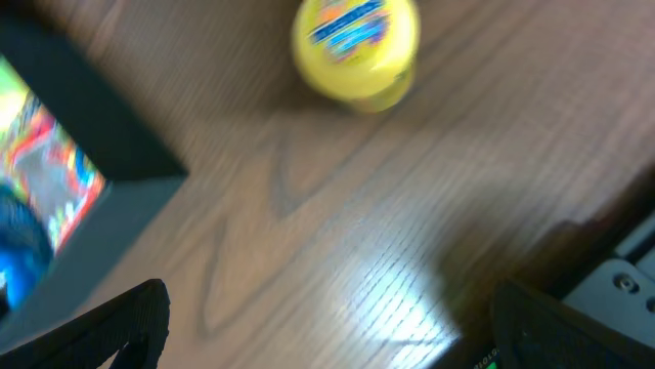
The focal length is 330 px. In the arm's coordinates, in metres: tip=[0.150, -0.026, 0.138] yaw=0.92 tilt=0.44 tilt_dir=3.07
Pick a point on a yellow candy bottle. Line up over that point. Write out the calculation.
Yellow candy bottle: at (355, 35)
Going straight down, the gripper lands at: (377, 218)
Error right in the picture ≈ -0.002 m
Error up in the picture ≈ 0.097 m
Picture right, in the arm's axes = (cos(yaw), sin(yaw)) = (cos(0.92), sin(0.92)) = (0.606, 0.796)
Picture up, in the arm's axes = (-sin(yaw), cos(yaw)) = (-0.796, 0.606)
Move = error right × picture right + error up × picture up = -0.002 × (0.606, 0.796) + 0.097 × (-0.796, 0.606) = (-0.078, 0.057) m
Target = tip + move = (0.150, -0.026) + (-0.078, 0.057) = (0.072, 0.031) m
Distance to move = √((-0.078)² + 0.057²) = 0.097 m
Lined up before moving (within 0.02 m)? 0.097 ≥ 0.02, so no
